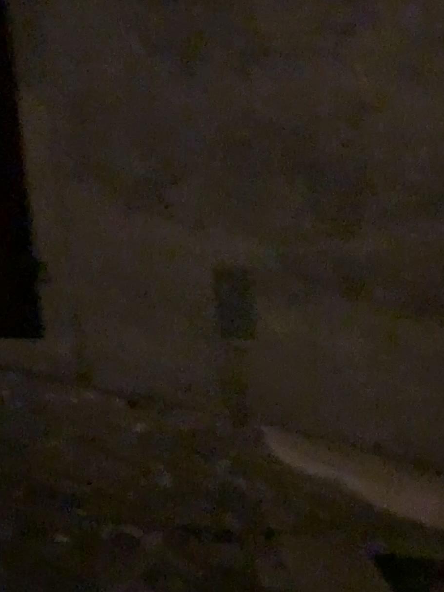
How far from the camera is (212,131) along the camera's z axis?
2.96m

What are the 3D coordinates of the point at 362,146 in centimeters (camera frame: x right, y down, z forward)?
(52, -56, 284)

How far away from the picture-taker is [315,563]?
2325mm

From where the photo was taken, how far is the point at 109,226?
3.13 metres

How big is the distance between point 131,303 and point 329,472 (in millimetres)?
1053

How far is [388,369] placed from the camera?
304 cm

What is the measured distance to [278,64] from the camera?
284 cm

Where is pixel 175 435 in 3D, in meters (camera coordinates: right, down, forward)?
(-0.19, 0.56, 3.06)

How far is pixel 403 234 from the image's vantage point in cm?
289

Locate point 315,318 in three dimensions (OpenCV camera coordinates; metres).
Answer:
(0.37, 0.09, 3.05)

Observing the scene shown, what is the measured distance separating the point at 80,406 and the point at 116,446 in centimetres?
33

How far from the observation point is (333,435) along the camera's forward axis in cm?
314

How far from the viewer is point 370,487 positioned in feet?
9.42

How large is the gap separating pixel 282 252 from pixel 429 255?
1.84 ft

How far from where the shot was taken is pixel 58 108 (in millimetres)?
3066
